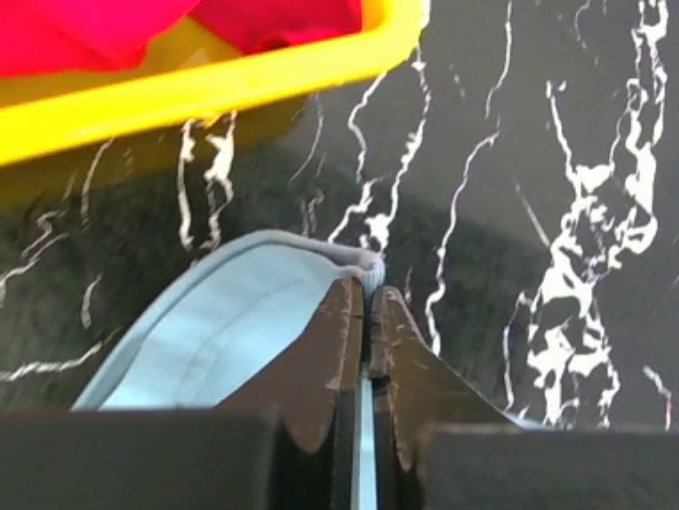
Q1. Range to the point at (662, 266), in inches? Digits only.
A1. 12.6

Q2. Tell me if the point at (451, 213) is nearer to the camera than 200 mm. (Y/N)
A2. N.

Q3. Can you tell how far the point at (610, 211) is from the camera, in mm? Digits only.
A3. 311

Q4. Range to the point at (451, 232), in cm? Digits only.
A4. 28.0

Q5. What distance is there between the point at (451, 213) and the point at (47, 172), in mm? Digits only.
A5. 150

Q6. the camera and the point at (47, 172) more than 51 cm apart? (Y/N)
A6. N.

